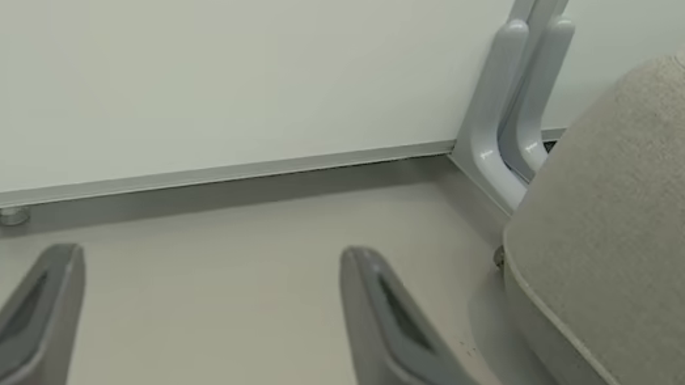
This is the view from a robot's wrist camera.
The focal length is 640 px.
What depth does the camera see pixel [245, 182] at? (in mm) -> 892 mm
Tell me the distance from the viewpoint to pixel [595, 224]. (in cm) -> 56.0 cm
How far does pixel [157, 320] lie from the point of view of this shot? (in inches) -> 26.0 in
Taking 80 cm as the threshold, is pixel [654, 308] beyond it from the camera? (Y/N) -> N
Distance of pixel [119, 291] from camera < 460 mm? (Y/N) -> N
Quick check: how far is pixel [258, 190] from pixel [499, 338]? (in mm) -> 358 mm
